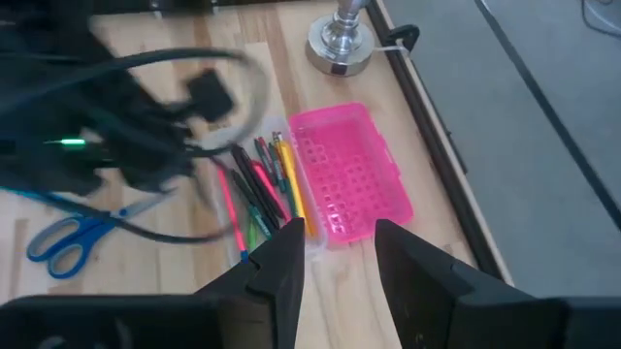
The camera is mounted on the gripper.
Q1. Looking at this photo directly, which side of the picture is the scissors on, right or left?
[A] left [B] right
A1. [A]

Q2. If I flick the scissors sideways toward whichever left-or-right border of the image is farthest, does it go right or left?
[A] left [B] right
A2. [B]

